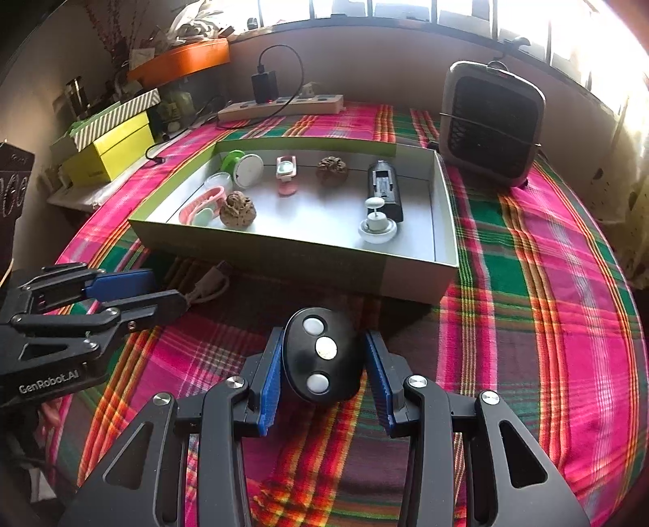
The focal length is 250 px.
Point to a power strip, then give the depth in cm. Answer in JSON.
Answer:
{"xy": [280, 108], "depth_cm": 39.3}

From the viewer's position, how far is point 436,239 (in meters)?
0.165

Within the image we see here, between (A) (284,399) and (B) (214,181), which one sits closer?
(A) (284,399)

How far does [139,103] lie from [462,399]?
0.626 metres

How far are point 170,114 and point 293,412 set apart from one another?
682mm

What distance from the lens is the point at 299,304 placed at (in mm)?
146

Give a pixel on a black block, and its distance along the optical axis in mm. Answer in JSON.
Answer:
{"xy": [386, 188], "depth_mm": 180}

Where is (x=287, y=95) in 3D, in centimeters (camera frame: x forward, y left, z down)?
(50.6, 8.6, -43.9)

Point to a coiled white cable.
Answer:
(207,288)

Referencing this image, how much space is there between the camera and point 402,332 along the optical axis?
13.1 centimetres

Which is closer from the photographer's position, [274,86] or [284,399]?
[284,399]

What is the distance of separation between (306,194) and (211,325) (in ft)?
0.447

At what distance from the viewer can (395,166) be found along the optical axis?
220 mm

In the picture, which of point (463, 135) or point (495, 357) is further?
point (463, 135)

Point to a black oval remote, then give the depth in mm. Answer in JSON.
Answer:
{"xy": [320, 356], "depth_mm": 106}

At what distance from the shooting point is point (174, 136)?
42.7 centimetres

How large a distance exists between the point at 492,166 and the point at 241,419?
0.301 metres

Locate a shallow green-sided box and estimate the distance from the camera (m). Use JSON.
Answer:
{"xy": [284, 259], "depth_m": 0.141}

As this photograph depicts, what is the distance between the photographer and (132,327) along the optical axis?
3.85 inches

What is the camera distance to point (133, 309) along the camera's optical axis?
102mm

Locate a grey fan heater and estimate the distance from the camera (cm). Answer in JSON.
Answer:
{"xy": [490, 129], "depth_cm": 18.3}

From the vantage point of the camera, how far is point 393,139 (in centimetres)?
29.2

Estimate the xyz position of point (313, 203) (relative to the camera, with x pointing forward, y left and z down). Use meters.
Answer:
(0.205, 0.007, -0.058)
